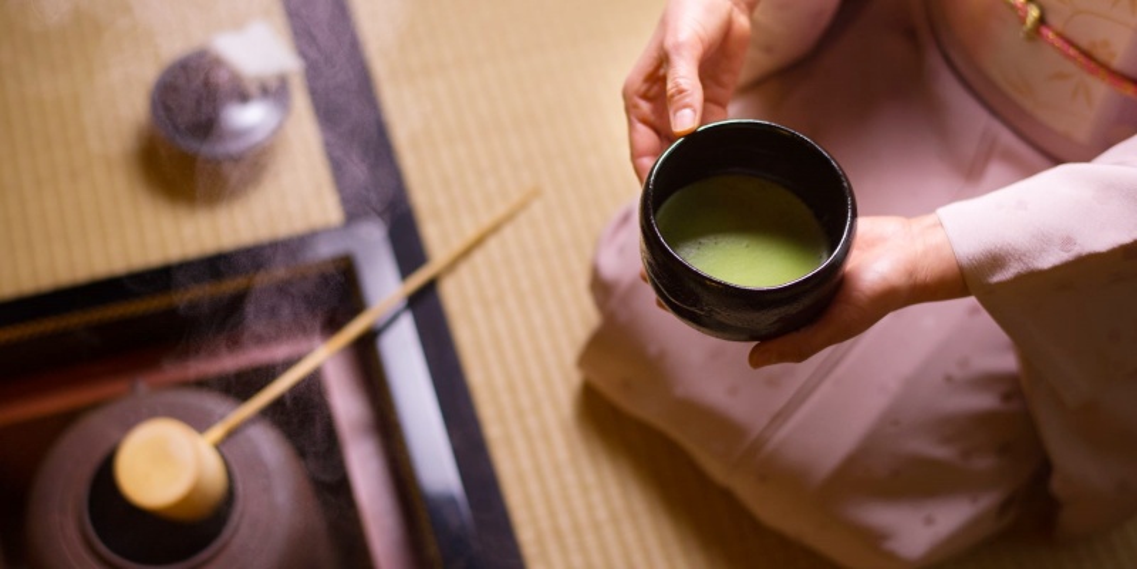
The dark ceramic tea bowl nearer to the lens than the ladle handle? Yes.
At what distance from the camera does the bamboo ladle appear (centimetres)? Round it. ~96 centimetres.
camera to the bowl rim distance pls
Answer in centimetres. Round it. ~84 centimetres.
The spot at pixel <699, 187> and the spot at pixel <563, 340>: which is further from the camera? The spot at pixel <563, 340>.
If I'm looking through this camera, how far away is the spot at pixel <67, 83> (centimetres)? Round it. ~133 centimetres.
